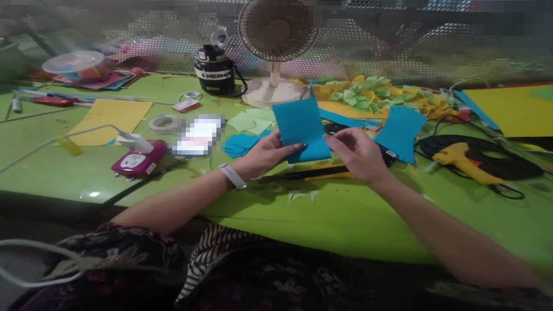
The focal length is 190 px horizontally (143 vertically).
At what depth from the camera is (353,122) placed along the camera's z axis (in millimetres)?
510

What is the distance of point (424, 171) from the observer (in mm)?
419

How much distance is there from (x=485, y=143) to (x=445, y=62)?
61.3 cm

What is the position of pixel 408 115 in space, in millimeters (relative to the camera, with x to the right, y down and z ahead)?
(340, -139, 497)

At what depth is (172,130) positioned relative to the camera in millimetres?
452

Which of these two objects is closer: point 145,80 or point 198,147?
point 198,147

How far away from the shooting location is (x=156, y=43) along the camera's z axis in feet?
2.467

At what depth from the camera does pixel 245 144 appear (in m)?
0.443

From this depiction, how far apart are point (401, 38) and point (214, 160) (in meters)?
1.523

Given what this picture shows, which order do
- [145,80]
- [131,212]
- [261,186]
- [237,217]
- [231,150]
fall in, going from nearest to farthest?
[131,212], [237,217], [261,186], [231,150], [145,80]

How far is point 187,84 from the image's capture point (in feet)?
2.006

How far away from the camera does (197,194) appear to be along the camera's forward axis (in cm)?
29.0

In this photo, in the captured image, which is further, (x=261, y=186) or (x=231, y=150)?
(x=231, y=150)

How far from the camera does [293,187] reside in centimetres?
37.4

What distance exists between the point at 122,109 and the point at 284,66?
0.568m

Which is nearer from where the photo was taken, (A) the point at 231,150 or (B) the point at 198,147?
(B) the point at 198,147

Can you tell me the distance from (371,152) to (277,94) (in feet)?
1.251

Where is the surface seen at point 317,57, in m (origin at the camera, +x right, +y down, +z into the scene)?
(0.175, -0.548, 0.749)

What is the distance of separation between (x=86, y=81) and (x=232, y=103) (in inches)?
19.51

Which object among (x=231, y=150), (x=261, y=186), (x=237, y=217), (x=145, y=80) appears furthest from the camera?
(x=145, y=80)

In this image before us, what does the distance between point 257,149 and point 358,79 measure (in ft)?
1.711

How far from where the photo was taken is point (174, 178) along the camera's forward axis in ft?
1.220

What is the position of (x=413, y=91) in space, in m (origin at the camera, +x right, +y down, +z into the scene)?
(0.396, -0.247, 0.545)
